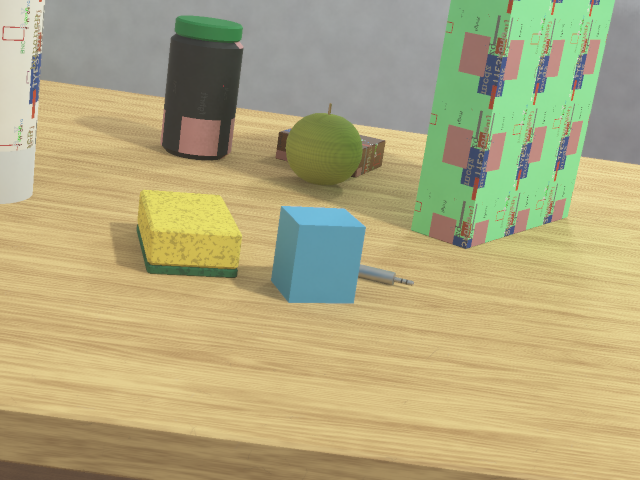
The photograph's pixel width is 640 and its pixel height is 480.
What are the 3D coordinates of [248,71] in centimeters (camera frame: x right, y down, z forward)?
(-27.1, -63.9, 403.1)

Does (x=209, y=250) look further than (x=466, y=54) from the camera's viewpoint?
No

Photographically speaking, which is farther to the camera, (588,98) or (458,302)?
(588,98)

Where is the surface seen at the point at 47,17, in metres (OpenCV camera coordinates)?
(-1.058, -0.864, 4.126)

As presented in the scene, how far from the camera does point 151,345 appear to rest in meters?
0.581

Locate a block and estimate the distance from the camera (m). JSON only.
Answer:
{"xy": [317, 255], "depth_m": 0.669}

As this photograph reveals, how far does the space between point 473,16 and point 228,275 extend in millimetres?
283

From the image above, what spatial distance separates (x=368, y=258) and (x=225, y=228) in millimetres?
132

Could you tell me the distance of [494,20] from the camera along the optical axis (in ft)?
2.614

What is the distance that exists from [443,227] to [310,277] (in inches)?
8.30

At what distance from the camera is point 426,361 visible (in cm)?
61.4

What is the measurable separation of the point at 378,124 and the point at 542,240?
312.0cm

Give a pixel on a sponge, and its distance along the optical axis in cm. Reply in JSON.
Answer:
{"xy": [187, 234], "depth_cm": 68.4}

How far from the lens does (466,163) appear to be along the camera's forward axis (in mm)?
830

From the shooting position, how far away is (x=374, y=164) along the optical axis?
1.060 meters

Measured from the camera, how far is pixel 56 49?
415.3 centimetres

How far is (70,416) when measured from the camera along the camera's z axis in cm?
49.4

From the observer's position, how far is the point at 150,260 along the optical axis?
684 millimetres

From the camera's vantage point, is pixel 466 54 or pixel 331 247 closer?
pixel 331 247
